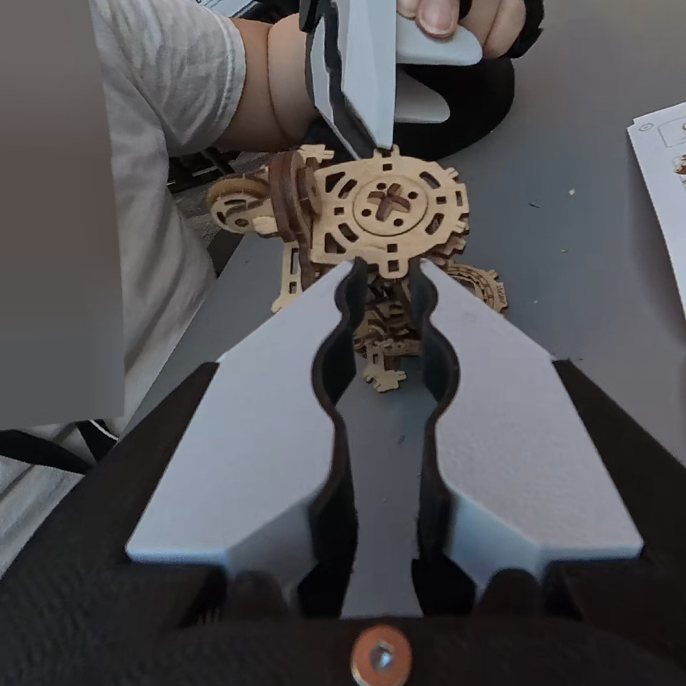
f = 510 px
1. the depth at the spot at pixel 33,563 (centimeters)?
6.9cm.
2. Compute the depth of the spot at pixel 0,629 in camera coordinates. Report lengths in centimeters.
6.3cm.
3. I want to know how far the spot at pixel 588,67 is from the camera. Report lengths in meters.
0.300m.
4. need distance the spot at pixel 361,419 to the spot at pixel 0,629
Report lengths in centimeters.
17.6cm.
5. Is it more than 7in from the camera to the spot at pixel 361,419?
Yes.
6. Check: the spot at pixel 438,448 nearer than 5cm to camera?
No.
